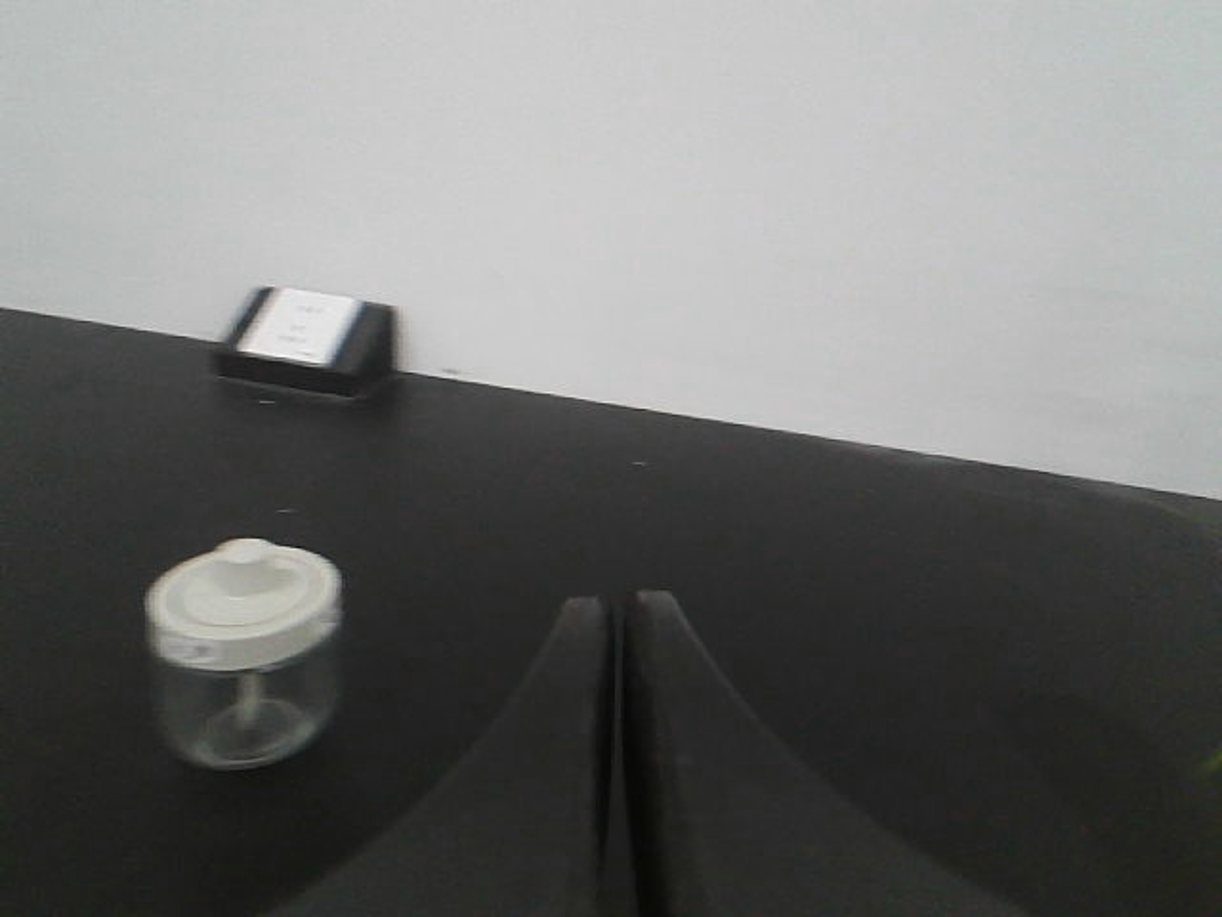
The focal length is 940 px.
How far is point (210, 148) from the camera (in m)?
0.937
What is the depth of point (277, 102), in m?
0.903
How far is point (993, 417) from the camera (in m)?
0.858
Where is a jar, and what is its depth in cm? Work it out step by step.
Position in the image: (243, 619)
Edge pixels: (243, 539), (243, 767)
Size in the image = 767 - 539 = 228 px
True size ≈ 10.5 cm
Depth = focal length · true size / size in the image = 940 · 10.5 / 228 = 43.3 cm
